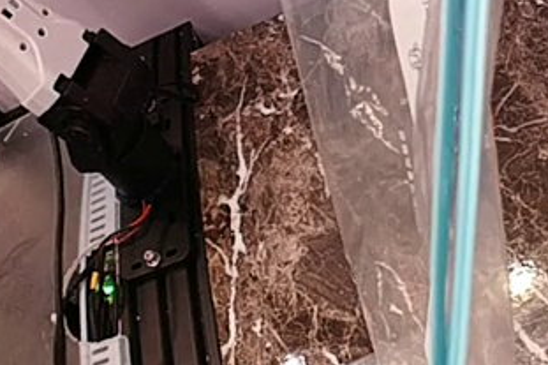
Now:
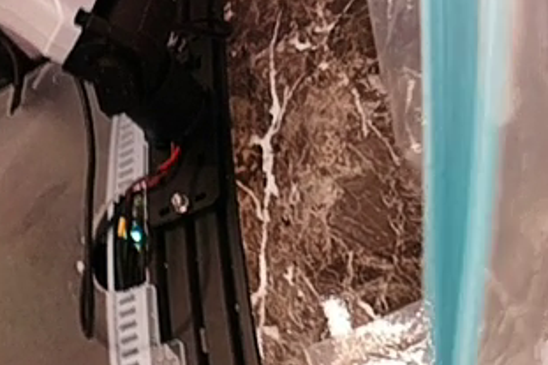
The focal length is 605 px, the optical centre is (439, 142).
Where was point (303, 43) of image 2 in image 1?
[268, 108]
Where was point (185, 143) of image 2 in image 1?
[156, 201]
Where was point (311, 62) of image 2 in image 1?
[275, 127]
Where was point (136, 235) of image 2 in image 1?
[108, 288]
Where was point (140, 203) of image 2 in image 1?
[112, 257]
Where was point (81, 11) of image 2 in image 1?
[62, 77]
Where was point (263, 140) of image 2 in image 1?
[231, 200]
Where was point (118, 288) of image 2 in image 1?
[91, 339]
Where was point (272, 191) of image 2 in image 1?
[240, 248]
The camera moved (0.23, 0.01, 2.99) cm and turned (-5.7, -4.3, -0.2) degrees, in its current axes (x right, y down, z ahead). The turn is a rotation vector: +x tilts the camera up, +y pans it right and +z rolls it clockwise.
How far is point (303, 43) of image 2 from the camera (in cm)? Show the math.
Match in image 1: (268, 108)
Lens distortion: too large to triangulate
Depth ~ 50.7 cm
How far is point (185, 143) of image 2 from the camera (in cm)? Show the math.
Match in image 1: (156, 201)
Lens distortion: too large to triangulate
Depth ~ 46.8 cm
